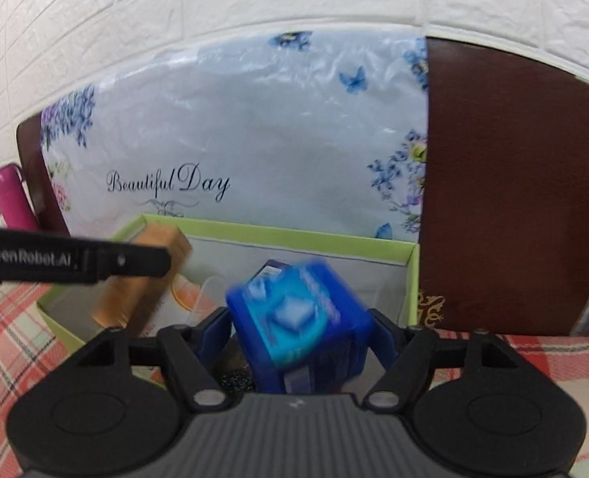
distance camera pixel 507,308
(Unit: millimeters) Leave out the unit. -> 218
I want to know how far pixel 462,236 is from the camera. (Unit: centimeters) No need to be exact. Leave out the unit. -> 20
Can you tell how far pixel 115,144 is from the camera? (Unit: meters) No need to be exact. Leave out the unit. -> 0.26
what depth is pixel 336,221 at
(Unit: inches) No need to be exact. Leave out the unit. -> 9
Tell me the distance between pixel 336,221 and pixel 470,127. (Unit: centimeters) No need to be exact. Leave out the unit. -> 12
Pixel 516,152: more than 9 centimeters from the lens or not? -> yep
